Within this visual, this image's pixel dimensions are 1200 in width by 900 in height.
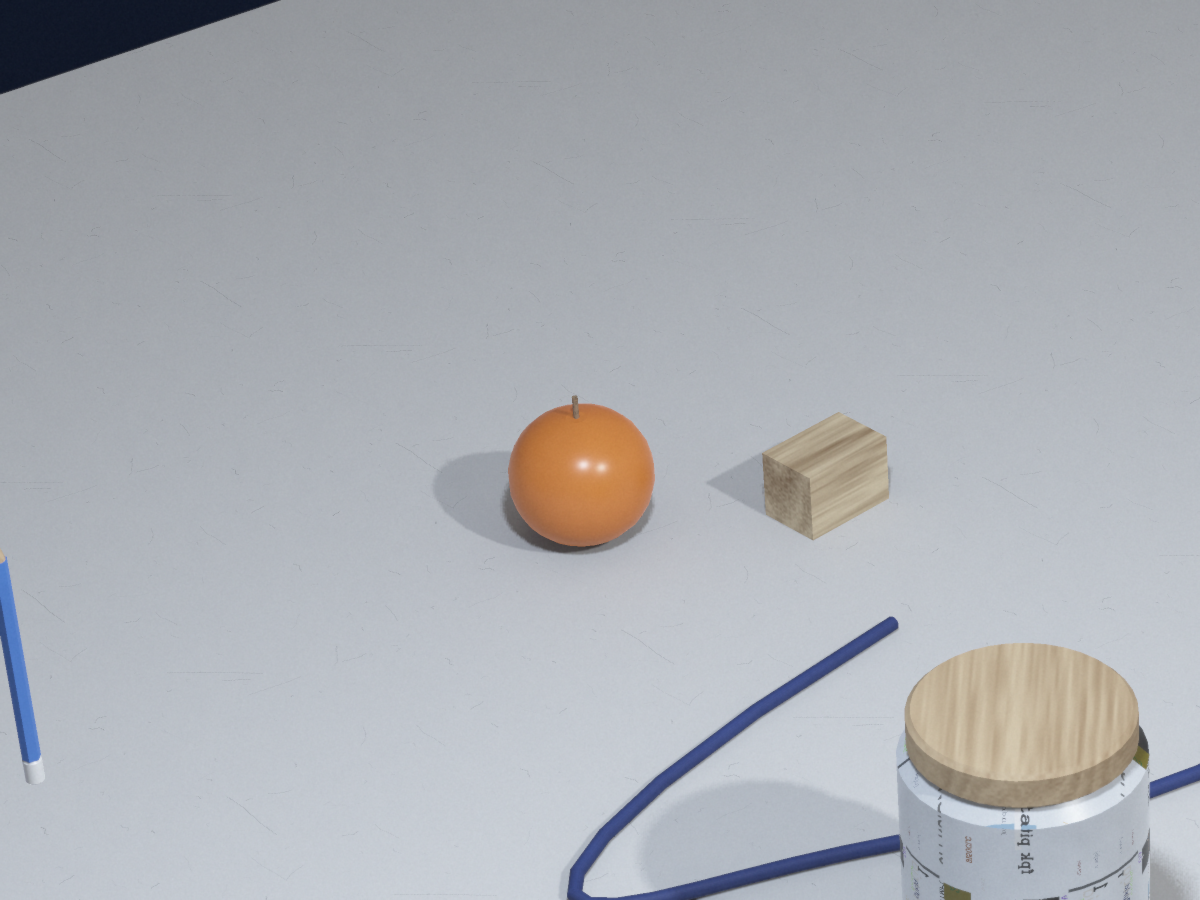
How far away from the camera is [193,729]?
174.2 cm

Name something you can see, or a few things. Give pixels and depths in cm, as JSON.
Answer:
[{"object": "block", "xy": [825, 475], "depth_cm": 181.5}]

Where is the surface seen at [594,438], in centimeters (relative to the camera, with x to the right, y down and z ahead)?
(-0.2, -0.5, 180.4)

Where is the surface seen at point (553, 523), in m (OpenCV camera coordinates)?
(-0.019, 0.031, 1.809)

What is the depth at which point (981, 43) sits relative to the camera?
220.2cm

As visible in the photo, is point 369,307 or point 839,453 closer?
point 839,453

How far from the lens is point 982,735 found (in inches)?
58.84

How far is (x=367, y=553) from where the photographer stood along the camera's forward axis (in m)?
1.842

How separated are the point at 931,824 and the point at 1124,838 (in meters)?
0.067

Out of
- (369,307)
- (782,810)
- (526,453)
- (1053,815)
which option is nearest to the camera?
(1053,815)

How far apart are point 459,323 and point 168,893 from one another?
0.429 meters

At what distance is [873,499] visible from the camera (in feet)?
6.045

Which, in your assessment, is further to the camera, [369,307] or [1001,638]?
[369,307]

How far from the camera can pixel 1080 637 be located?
1752 millimetres

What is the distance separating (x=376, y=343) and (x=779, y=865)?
0.449 metres

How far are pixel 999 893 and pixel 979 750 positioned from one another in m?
0.052

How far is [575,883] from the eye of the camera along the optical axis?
162.9cm

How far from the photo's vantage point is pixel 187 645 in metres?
1.793
